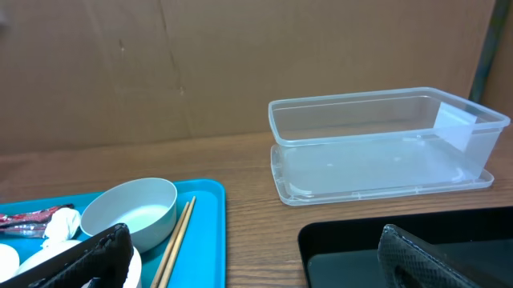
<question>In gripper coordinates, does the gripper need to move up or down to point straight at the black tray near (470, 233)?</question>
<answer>down</answer>
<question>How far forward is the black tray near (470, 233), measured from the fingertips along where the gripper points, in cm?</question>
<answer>15.5</answer>
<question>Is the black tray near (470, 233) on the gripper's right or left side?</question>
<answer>right</answer>
